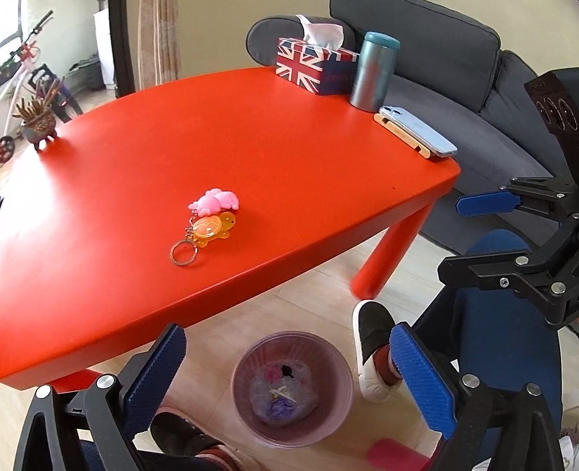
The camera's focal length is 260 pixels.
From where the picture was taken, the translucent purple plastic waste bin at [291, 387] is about 508 mm away.
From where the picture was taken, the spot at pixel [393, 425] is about 491 mm away.
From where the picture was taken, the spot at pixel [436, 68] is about 815 mm away.
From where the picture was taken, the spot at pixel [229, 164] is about 285 mm away.
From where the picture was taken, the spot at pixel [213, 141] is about 314 mm away.
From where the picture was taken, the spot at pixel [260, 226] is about 231 mm away.
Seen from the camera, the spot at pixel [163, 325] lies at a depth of 182 mm.
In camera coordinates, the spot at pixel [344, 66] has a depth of 425 mm.
